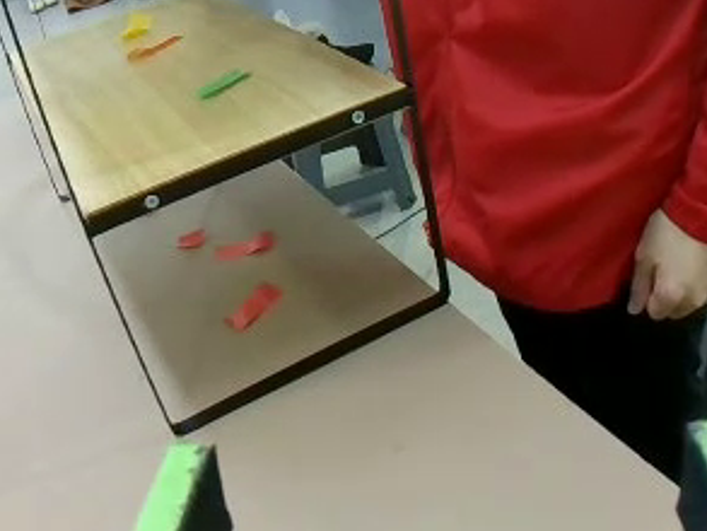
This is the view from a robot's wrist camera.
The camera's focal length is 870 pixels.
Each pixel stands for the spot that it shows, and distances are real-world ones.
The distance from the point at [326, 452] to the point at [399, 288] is 6 in.
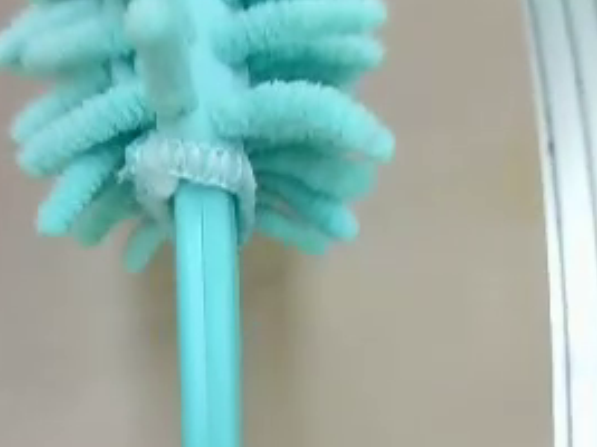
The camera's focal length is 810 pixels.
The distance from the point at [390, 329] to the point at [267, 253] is 3 in.
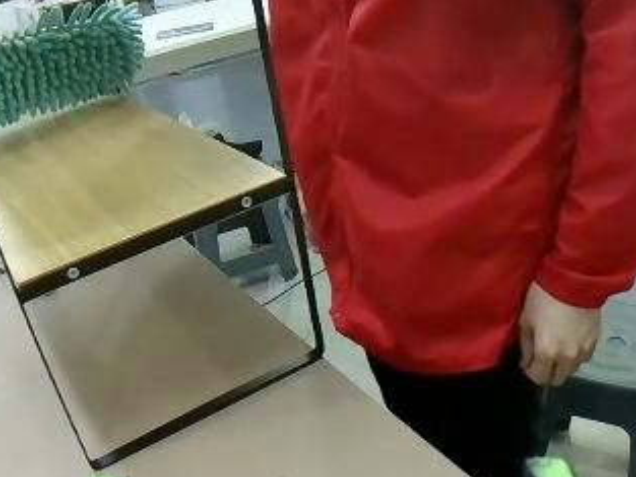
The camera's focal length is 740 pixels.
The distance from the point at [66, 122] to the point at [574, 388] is 35 in.
